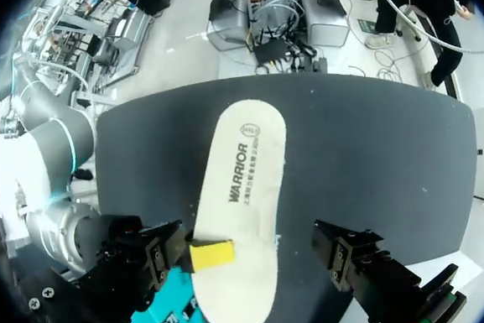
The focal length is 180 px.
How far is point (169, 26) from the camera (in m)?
1.24
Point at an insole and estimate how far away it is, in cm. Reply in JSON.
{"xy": [236, 292], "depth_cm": 14.0}
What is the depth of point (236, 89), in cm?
30.9
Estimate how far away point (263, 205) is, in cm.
14.9
